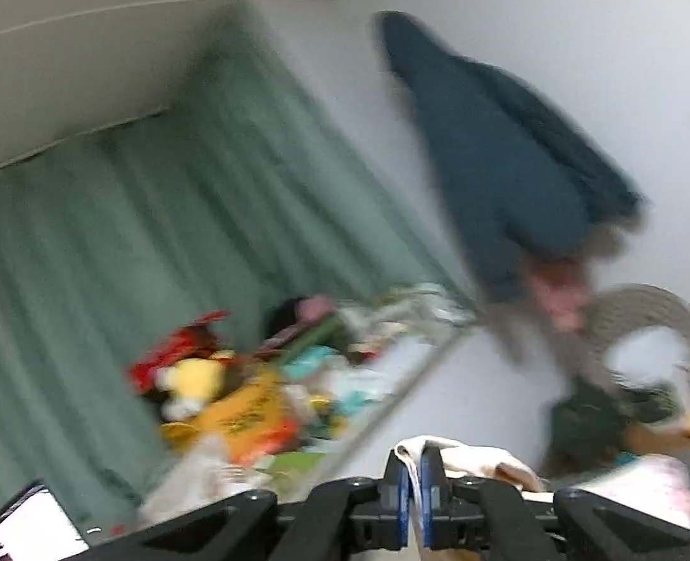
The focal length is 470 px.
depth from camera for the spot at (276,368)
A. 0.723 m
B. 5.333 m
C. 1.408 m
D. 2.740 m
C
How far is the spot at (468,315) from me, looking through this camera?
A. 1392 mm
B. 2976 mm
A
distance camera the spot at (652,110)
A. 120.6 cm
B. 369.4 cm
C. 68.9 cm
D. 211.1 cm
A
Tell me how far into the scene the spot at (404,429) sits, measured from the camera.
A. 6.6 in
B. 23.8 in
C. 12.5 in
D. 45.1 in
D
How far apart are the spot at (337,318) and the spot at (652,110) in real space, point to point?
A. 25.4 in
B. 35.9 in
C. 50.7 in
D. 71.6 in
C
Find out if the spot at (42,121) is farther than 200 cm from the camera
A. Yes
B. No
B
